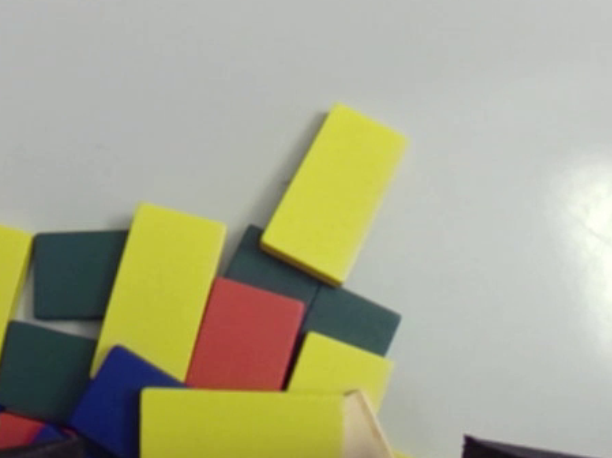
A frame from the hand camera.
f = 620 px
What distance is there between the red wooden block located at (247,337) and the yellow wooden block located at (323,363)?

0.7 inches

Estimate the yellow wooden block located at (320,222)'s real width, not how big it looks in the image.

0.8 inches

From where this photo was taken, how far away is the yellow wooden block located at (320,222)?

5.5 inches

